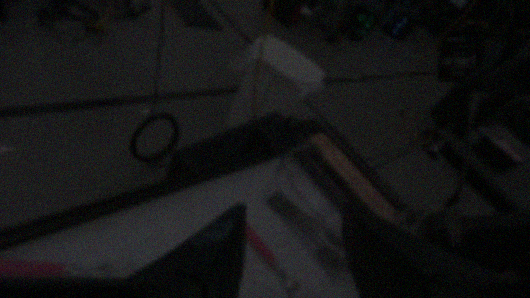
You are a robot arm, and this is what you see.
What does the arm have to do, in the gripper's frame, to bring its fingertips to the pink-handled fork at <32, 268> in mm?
Left by 292 mm, down by 181 mm, forward by 197 mm.

